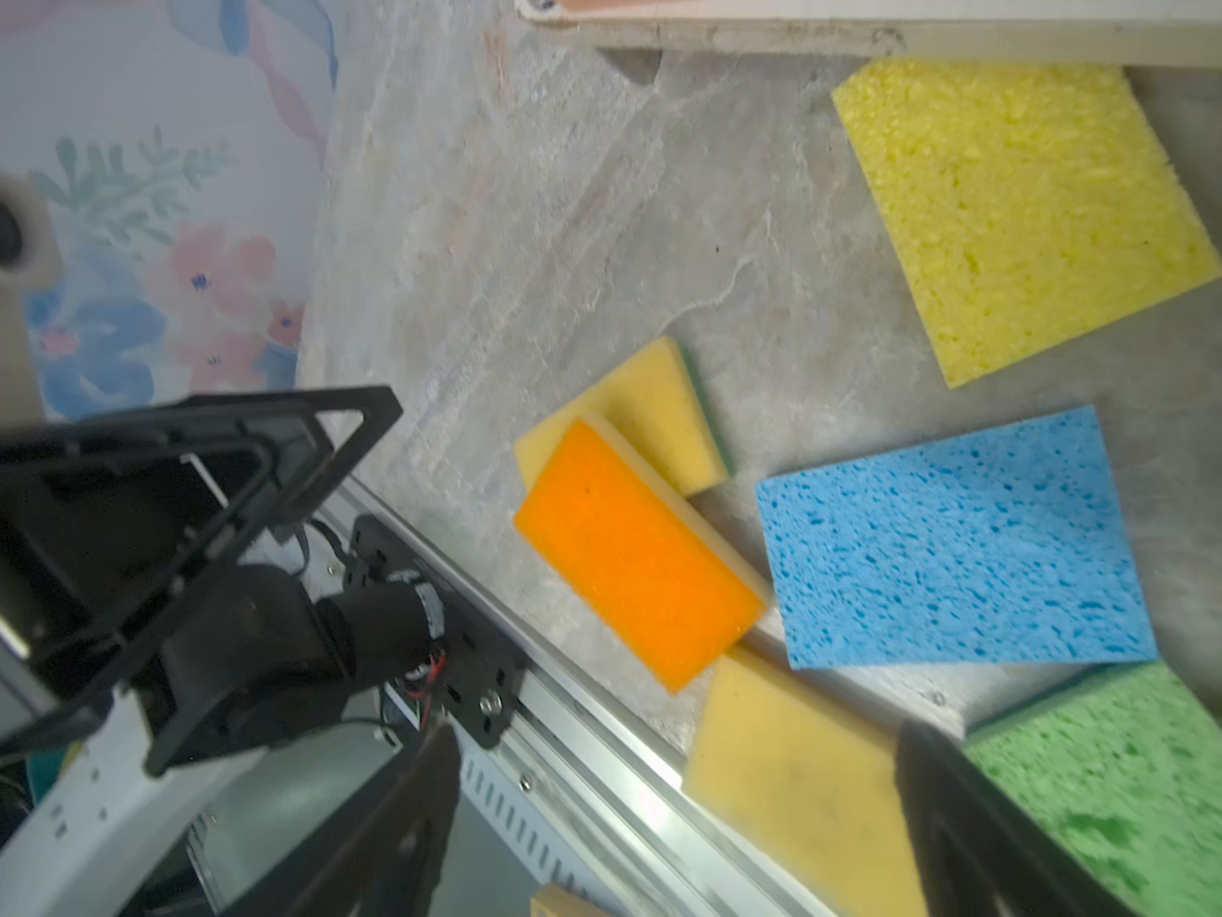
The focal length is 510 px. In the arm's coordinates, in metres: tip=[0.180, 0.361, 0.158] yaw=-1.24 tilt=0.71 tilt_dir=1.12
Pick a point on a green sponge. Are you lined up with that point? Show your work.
Green sponge: pixel (1120, 766)
Where the gripper would land if lowered vertically: (859, 599)
Gap right in the image ≈ 0.082 m
Gap up in the image ≈ -0.039 m
Image right, in the arm's axes = (cos(yaw), sin(yaw)) = (cos(-1.24), sin(-1.24)) = (0.325, -0.946)
Image up, in the arm's axes = (-sin(yaw), cos(yaw)) = (0.946, 0.325)
Move = gap right × image right + gap up × image up = 0.082 × (0.325, -0.946) + (-0.039) × (0.946, 0.325) = (-0.010, -0.090) m
New position = tip + move = (0.180, 0.361) + (-0.010, -0.090) = (0.170, 0.271) m
Distance to move = √((-0.010)² + (-0.090)²) = 0.091 m
Lined up (within 0.02 m)? 0.091 ≥ 0.02, so no
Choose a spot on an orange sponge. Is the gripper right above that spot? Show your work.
Orange sponge: pixel (611, 526)
Where the gripper would land if lowered vertically: (859, 599)
Gap right in the image ≈ -0.103 m
Gap up in the image ≈ 0.024 m
Image right, in the arm's axes = (cos(yaw), sin(yaw)) = (cos(-1.24), sin(-1.24)) = (0.325, -0.946)
Image up, in the arm's axes = (-sin(yaw), cos(yaw)) = (0.946, 0.325)
Move = gap right × image right + gap up × image up = -0.103 × (0.325, -0.946) + 0.024 × (0.946, 0.325) = (-0.011, 0.105) m
New position = tip + move = (0.180, 0.361) + (-0.011, 0.105) = (0.169, 0.466) m
Distance to move = √((-0.011)² + 0.105²) = 0.106 m
Lined up (within 0.02 m)? 0.106 ≥ 0.02, so no
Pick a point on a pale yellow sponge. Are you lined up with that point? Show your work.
Pale yellow sponge: pixel (1044, 224)
Where the gripper would land if lowered vertically: (859, 599)
Gap right in the image ≈ 0.062 m
Gap up in the image ≈ 0.126 m
Image right, in the arm's axes = (cos(yaw), sin(yaw)) = (cos(-1.24), sin(-1.24)) = (0.325, -0.946)
Image up, in the arm's axes = (-sin(yaw), cos(yaw)) = (0.946, 0.325)
Move = gap right × image right + gap up × image up = 0.062 × (0.325, -0.946) + 0.126 × (0.946, 0.325) = (0.139, -0.018) m
New position = tip + move = (0.180, 0.361) + (0.139, -0.018) = (0.319, 0.343) m
Distance to move = √(0.139² + (-0.018)²) = 0.140 m
Lined up (within 0.02 m)? 0.140 ≥ 0.02, so no
